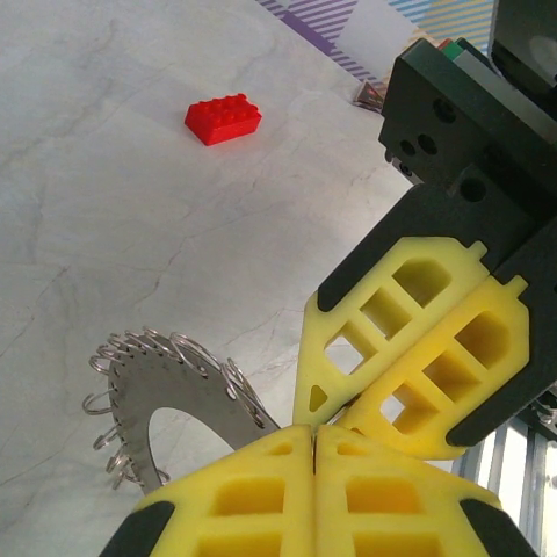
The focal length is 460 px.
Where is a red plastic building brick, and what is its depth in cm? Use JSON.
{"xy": [218, 121], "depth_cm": 38.2}
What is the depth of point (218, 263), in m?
0.325
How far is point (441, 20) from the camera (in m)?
0.597
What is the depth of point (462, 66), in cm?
10.5
